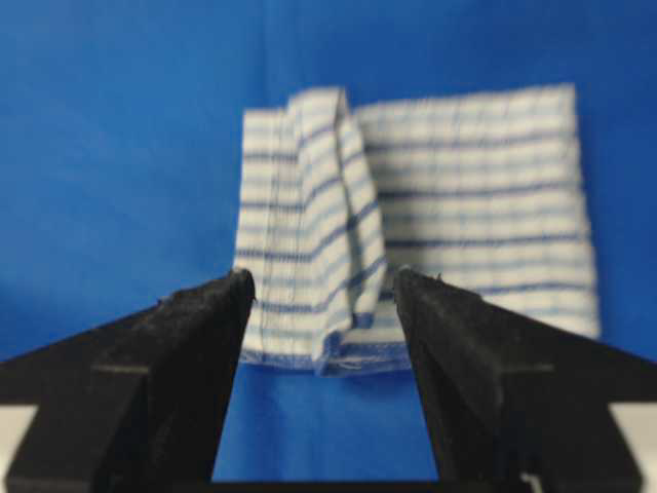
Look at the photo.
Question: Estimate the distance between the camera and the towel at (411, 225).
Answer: 350 millimetres.

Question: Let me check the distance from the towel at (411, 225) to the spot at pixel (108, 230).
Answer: 164 millimetres.

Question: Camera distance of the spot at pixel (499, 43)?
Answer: 385 millimetres.

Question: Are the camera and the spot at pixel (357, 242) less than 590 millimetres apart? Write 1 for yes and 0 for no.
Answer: 1

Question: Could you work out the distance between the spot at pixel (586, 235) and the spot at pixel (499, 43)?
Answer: 125 millimetres.

